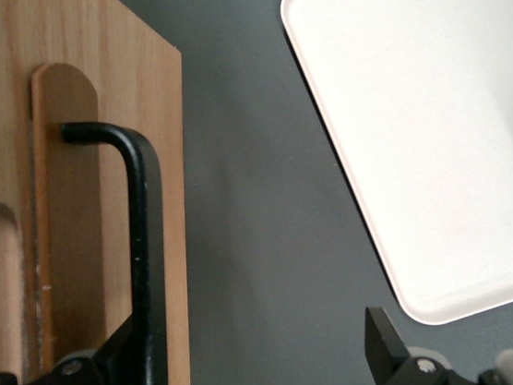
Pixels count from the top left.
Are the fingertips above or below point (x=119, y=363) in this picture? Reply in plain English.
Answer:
In the picture, the fingertips are above point (x=119, y=363).
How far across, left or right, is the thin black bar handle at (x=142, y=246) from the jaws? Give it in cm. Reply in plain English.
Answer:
The left/right displacement of the thin black bar handle at (x=142, y=246) relative to the tool tip is 3.6 centimeters left.
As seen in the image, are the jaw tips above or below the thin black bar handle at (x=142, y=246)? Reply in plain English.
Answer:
The jaw tips appear below the thin black bar handle at (x=142, y=246) in the image.
